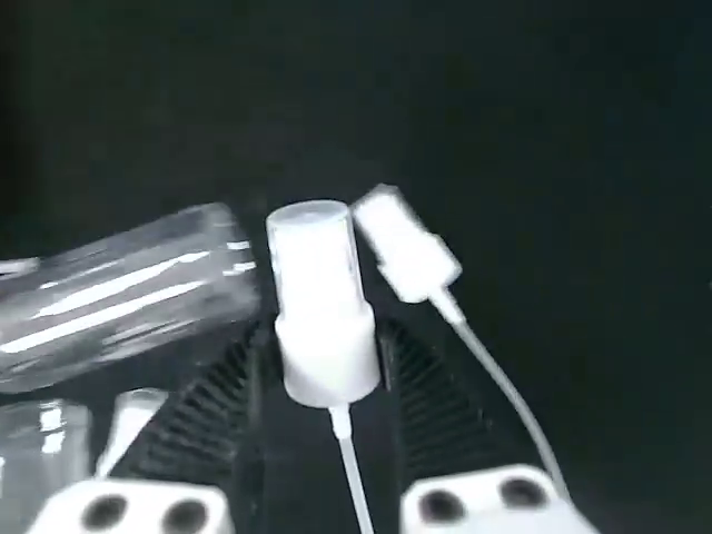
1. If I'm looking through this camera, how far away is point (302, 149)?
approx. 8 inches
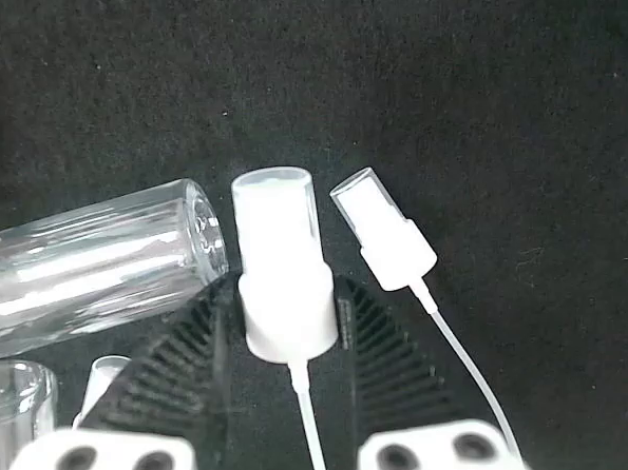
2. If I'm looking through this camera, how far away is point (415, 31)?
approx. 7 inches
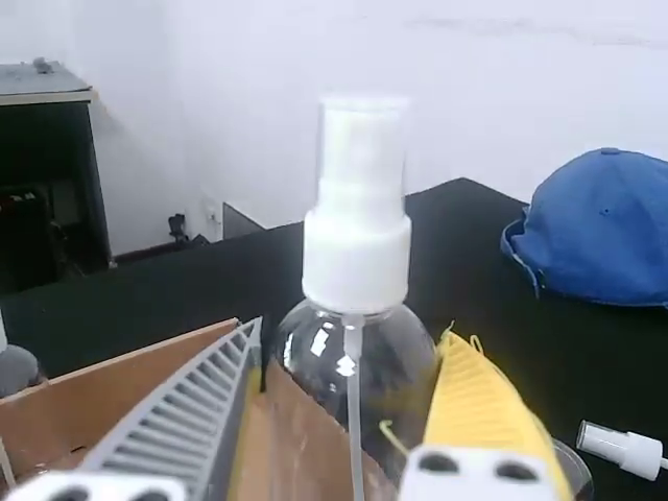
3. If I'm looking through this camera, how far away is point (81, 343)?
approx. 14 inches
